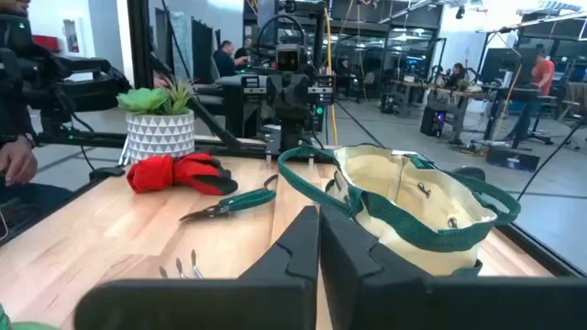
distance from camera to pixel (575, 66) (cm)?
497.3 cm
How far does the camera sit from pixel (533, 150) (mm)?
4319 mm
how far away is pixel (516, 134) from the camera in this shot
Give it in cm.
400.8 cm
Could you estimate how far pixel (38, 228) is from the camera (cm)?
41.0 cm
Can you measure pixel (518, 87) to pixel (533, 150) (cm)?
112.7 cm
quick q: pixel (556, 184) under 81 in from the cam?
No
